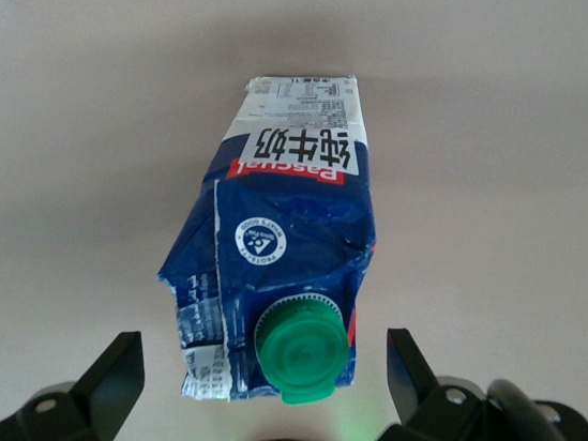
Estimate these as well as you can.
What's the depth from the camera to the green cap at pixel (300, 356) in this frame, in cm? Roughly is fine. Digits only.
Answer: 13
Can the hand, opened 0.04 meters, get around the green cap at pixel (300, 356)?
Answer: Yes.
